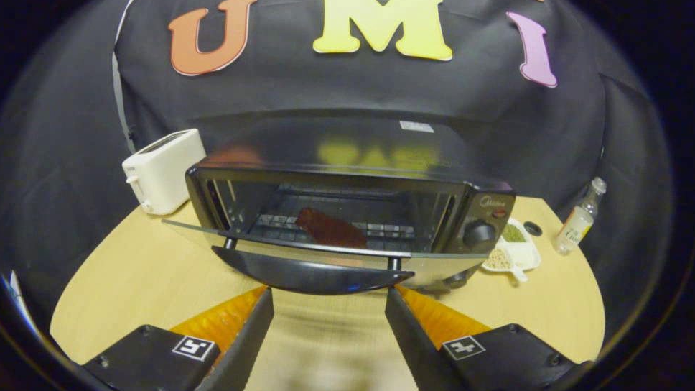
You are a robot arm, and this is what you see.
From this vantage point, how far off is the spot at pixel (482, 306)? Close to 0.255 meters.
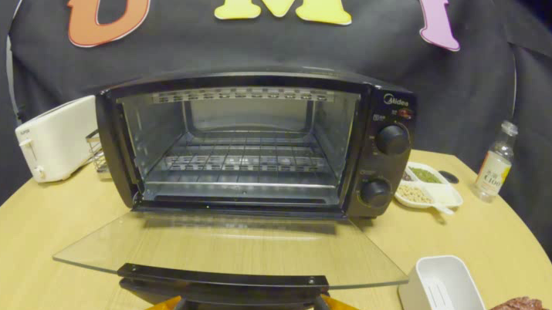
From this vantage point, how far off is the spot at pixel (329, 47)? Close to 0.594 meters.
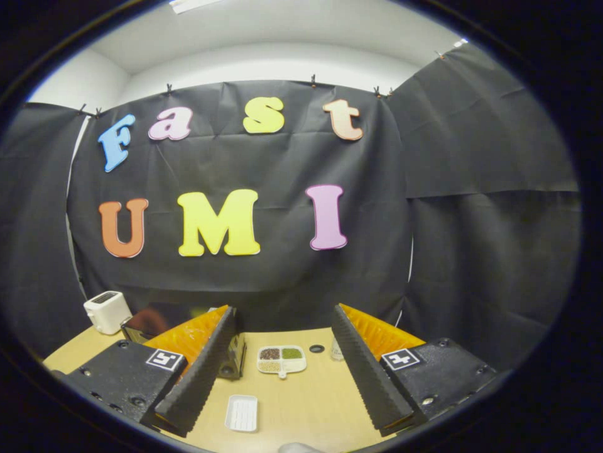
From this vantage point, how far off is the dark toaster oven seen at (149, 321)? Close to 0.413 meters.
